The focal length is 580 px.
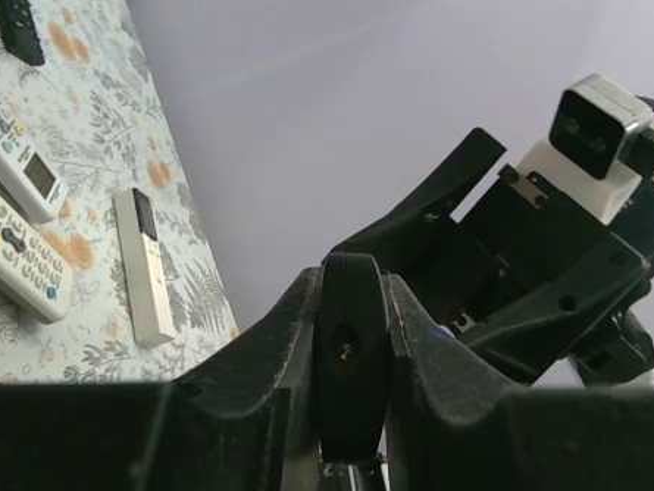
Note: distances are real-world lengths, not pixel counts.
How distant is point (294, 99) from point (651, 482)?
85.1cm

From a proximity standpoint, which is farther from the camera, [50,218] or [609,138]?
[50,218]

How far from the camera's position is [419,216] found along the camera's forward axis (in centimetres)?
29.6

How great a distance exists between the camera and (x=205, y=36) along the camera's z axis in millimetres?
871

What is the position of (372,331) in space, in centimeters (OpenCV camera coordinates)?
(0.8, 1.5, 10.3)

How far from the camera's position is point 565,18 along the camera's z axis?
31.47 inches

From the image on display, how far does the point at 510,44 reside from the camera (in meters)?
0.808

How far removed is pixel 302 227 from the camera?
837 mm

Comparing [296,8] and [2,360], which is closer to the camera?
[2,360]

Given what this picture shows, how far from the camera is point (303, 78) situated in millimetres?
847

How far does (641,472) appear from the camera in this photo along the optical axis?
0.102ft

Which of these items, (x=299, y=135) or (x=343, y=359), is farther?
(x=299, y=135)

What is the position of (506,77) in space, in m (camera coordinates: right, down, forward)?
(0.259, -0.243, 0.807)

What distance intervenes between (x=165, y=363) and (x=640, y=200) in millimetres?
424

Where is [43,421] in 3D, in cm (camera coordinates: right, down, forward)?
(-1.6, 1.0, 3.4)

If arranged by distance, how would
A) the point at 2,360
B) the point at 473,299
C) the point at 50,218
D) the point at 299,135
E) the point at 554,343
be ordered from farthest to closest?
the point at 299,135, the point at 50,218, the point at 2,360, the point at 473,299, the point at 554,343

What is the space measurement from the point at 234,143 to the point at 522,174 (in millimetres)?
603

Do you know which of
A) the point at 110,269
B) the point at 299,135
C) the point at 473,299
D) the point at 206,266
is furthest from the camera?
the point at 299,135

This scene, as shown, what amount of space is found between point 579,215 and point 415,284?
9.6cm

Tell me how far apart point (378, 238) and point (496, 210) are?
0.255 feet

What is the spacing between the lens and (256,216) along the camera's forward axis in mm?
846

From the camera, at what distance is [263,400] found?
0.226ft

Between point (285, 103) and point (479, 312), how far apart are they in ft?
1.975
